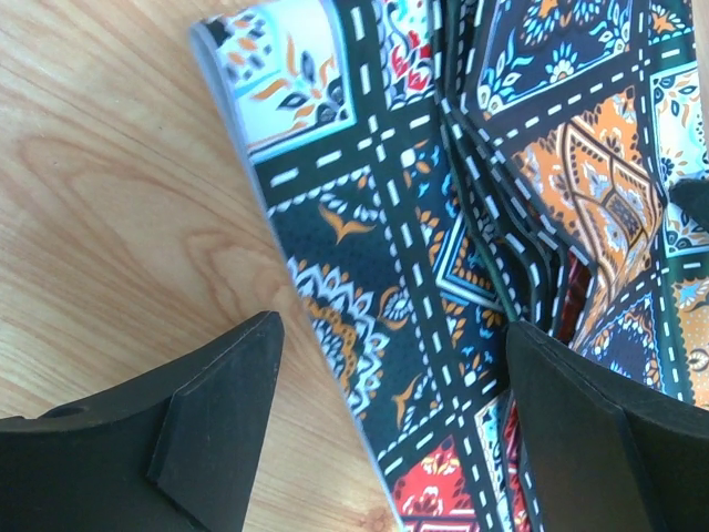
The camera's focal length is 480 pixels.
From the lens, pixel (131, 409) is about 8 cm away.
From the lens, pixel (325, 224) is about 16 cm away.
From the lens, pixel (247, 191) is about 15 cm away.
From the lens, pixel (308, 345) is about 16 cm away.
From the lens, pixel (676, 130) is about 24 cm away.
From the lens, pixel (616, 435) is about 7 cm away.
